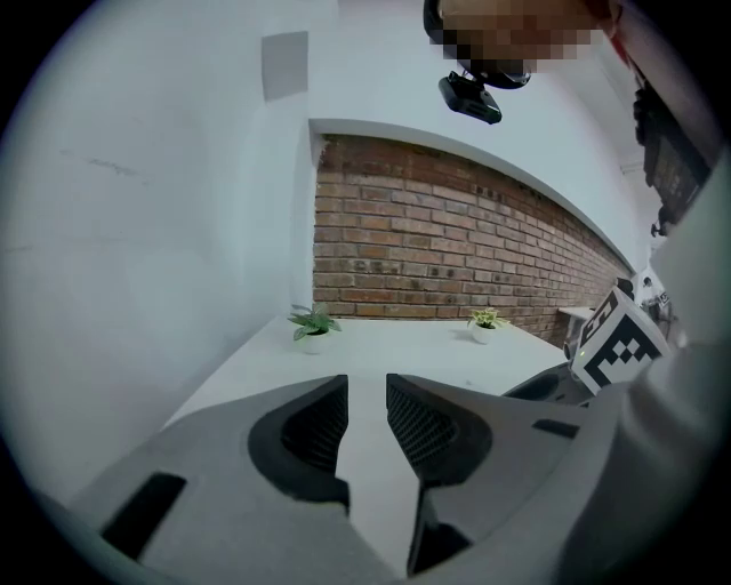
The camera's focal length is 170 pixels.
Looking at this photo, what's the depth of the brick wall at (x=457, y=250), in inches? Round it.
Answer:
27
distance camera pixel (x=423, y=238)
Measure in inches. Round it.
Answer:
26
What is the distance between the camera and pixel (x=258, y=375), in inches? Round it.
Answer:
9
